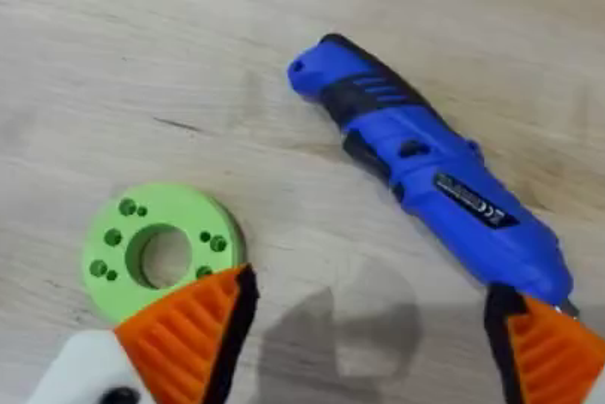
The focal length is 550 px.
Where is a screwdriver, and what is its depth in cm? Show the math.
Position in the image: (428, 157)
Opposite edges: (312, 48), (568, 304)
Apparent size = sqrt((568 - 312)**2 + (304 - 48)**2) = 362 px
Physical size ~ 20.3 cm
Distance = focal length * physical size / apparent size = 550 * 20.3 / 362 = 30.8 cm
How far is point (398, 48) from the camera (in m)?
0.35
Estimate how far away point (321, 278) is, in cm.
32.6
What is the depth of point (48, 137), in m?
0.34
